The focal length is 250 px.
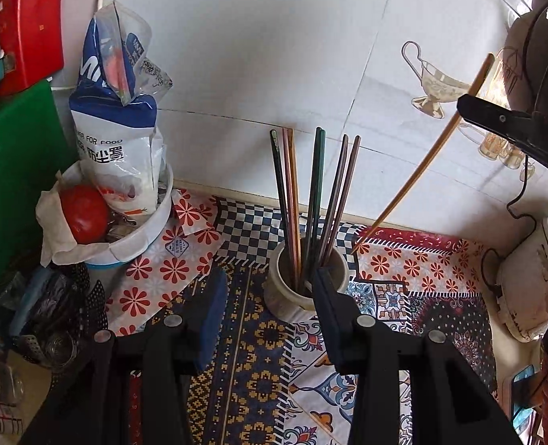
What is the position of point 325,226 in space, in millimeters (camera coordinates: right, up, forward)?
(60, -5, 282)

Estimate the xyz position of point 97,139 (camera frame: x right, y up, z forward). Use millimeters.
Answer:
(-165, 76, 175)

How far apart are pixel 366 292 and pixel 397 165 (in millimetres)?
204

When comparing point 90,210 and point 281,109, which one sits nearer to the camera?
point 90,210

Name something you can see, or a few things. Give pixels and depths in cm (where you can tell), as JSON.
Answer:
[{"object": "white tub", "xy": [138, 235], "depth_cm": 24.7}, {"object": "tomato", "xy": [84, 213], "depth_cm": 21.8}, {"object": "blue-and-white bag", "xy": [118, 131], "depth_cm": 17.8}, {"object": "white cup", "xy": [289, 302], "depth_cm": 25.7}, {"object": "tiled wall", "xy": [270, 55], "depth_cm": 22.7}, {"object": "white appliance", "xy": [525, 275]}]

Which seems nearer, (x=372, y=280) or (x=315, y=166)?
(x=315, y=166)

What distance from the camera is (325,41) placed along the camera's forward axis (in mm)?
207

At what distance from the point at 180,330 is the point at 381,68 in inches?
11.81

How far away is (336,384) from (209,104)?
404 millimetres

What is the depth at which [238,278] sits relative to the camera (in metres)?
0.346

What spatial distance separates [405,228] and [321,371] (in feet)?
0.971

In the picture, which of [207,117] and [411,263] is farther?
[411,263]

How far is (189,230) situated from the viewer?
330 mm

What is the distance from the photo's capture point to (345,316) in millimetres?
85

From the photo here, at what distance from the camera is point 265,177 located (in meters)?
0.367

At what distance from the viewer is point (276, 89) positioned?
259mm

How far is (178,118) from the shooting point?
0.299 meters

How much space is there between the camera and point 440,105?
0.235 m
